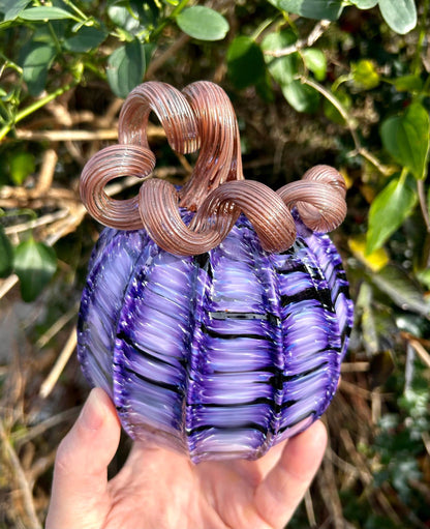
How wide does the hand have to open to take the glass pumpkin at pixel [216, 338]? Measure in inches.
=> Something like 4.1 in.
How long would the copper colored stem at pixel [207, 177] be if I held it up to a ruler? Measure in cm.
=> Probably 9.4 cm.
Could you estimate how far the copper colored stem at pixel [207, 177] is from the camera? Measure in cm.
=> 30.1 cm from the camera.
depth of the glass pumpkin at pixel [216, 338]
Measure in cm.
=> 28.8 cm, roughly.
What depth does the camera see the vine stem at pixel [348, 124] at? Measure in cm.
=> Maybe 39.3 cm.
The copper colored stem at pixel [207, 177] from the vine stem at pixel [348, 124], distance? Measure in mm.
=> It's about 123 mm.
